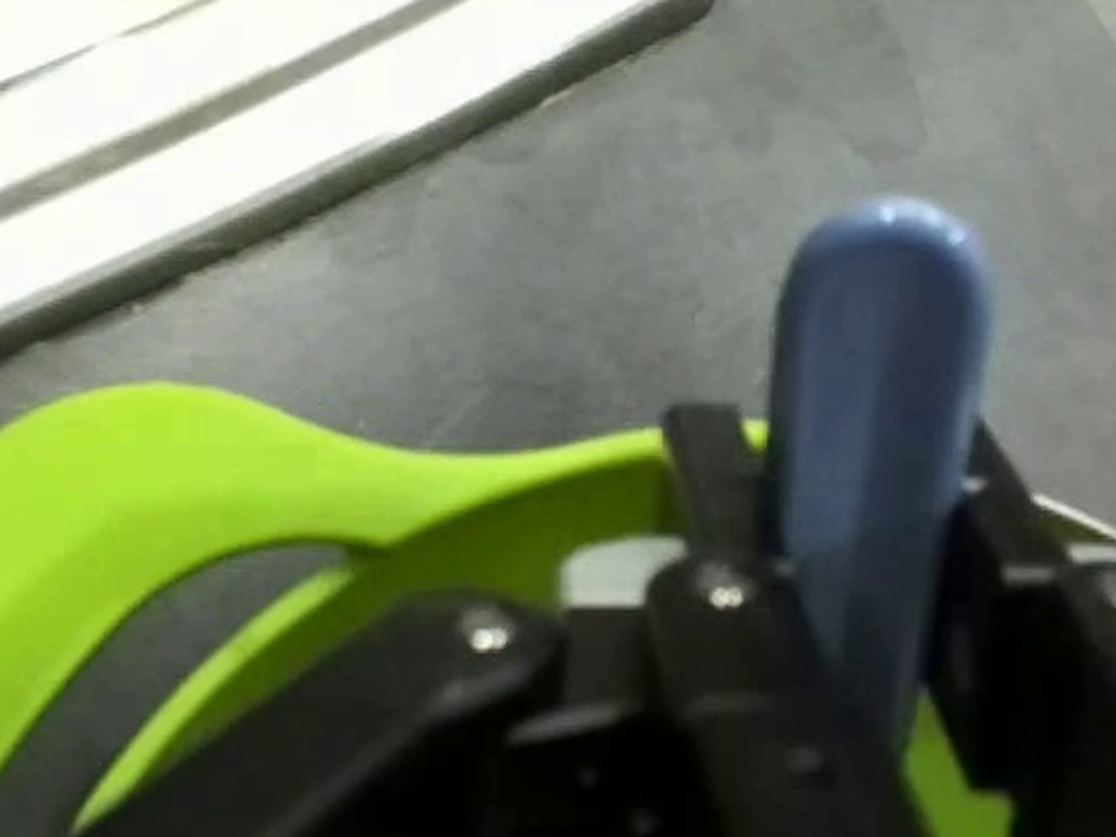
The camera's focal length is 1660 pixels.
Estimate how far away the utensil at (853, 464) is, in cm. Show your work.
Actual size ≈ 1.7 cm
Edges: (772, 455), (970, 477)
Size in the image = √((970 - 772)² + (477 - 455)²) = 199 px
Distance from the camera = focal length · actual size / size in the image = 1660 · 1.7 / 199 = 14.2 cm
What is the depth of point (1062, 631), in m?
0.12
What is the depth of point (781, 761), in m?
0.10
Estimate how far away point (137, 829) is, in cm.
9.8
